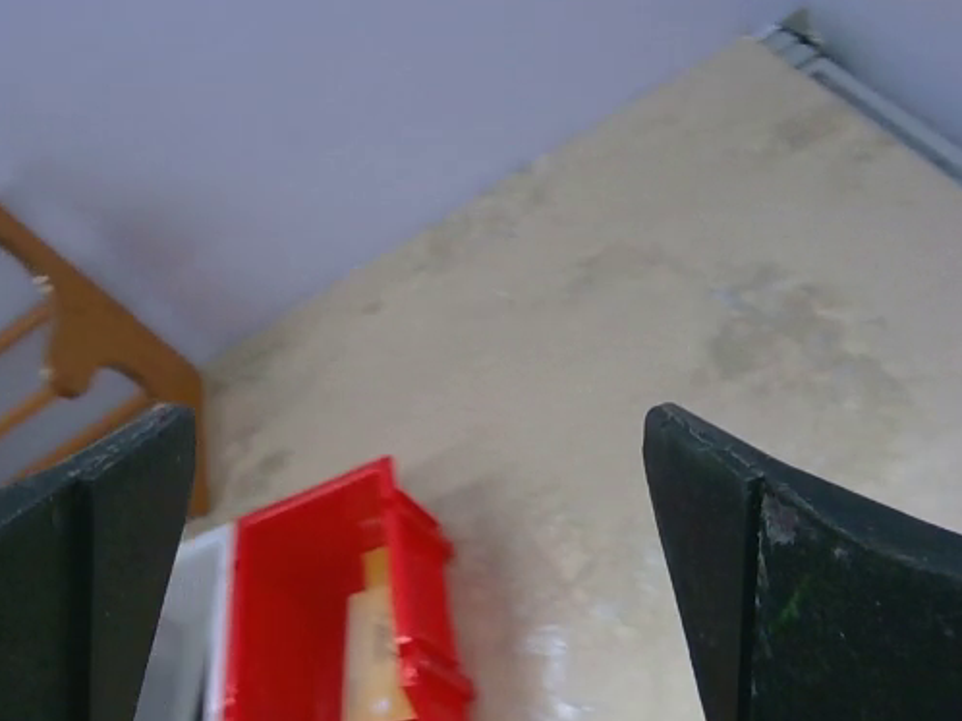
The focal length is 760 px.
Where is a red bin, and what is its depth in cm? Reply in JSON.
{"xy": [310, 551], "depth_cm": 50.1}
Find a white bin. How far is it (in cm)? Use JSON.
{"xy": [190, 640], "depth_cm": 54.1}
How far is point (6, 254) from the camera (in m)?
0.645
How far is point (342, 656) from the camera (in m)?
0.478
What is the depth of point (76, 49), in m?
0.569
